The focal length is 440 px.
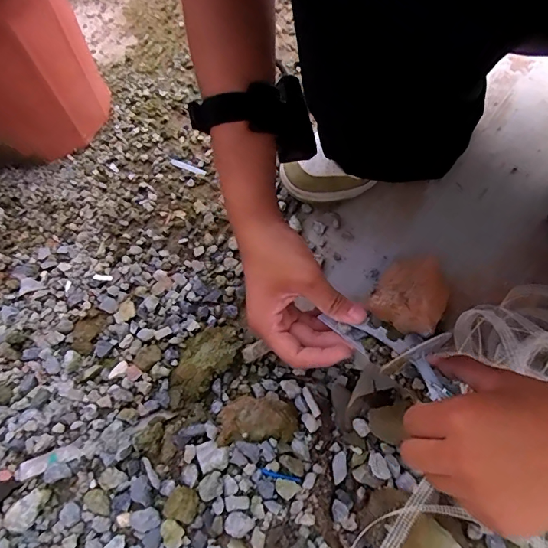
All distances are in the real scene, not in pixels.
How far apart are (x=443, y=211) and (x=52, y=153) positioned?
0.502 meters

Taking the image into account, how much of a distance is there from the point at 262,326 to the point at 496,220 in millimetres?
329

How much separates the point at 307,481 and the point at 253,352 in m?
0.118

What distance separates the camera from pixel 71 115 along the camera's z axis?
552mm

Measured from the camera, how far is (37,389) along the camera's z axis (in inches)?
17.00

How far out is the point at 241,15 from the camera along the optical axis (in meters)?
0.317

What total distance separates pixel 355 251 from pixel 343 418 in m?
0.190

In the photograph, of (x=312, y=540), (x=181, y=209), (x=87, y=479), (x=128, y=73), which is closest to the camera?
(x=312, y=540)

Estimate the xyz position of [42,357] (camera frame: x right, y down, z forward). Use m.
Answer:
(-0.241, 0.086, 0.453)

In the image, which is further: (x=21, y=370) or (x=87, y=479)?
(x=21, y=370)

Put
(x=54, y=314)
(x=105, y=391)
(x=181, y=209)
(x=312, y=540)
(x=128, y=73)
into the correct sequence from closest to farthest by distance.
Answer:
(x=312, y=540)
(x=105, y=391)
(x=54, y=314)
(x=181, y=209)
(x=128, y=73)

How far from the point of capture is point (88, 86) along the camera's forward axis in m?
0.562

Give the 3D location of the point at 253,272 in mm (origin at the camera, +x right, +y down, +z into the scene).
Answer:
(-16, -1, 337)

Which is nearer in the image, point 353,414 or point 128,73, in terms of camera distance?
point 353,414

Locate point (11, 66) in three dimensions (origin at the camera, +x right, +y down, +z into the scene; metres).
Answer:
(-0.275, -0.217, 0.456)

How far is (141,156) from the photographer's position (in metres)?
0.584

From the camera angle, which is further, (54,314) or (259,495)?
(54,314)

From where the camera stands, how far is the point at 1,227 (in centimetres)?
53.9

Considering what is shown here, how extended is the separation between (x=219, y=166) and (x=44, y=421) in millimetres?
294

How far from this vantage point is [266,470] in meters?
0.368

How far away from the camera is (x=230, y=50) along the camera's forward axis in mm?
324

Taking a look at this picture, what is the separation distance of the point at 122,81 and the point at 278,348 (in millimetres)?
527

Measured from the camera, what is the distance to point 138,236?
0.527 m
